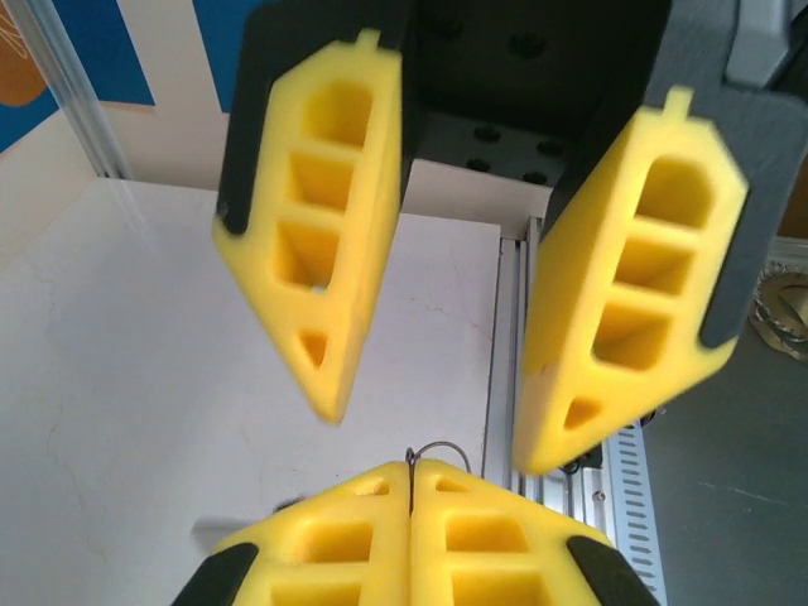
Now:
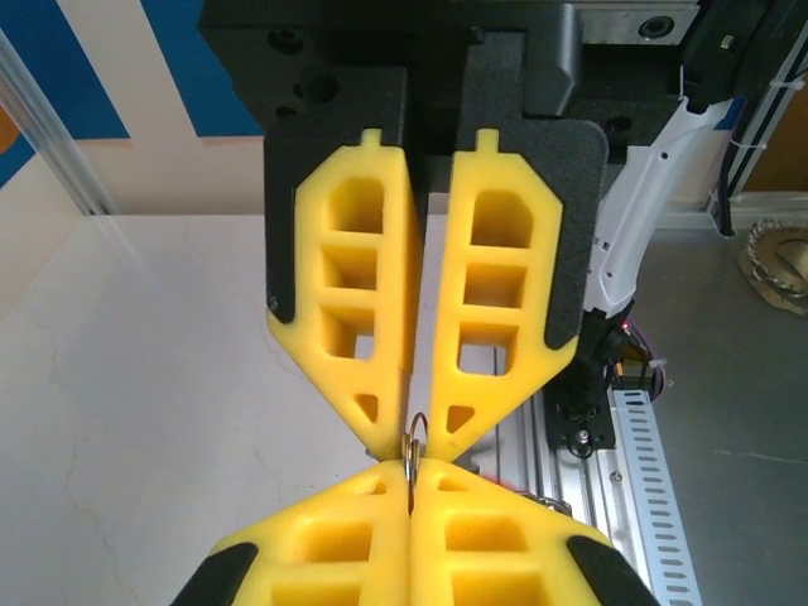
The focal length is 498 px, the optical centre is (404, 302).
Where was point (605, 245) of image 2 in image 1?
hidden
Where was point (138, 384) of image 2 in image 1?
[132, 349]
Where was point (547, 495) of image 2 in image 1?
hidden
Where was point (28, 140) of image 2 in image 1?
[53, 95]
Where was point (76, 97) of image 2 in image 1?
[106, 58]
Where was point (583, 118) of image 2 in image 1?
moved
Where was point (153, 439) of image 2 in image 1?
[141, 405]
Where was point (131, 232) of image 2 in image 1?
[144, 199]
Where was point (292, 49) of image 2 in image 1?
moved
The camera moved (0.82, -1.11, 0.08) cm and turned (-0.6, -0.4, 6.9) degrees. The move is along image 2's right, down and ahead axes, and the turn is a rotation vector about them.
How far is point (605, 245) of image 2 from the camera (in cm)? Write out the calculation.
In image 1: hidden, so can't triangulate
Depth ~ 42.4 cm
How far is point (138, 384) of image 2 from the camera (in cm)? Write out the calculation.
In image 1: (132, 349)
Lens distortion: small
Corrected for the turn = (132, 349) rotated by (0.6, 0.4, -6.9) degrees = (144, 376)
Shift in y = 376 - 384 = -8 px, too small to triangulate
Depth ~ 62.5 cm
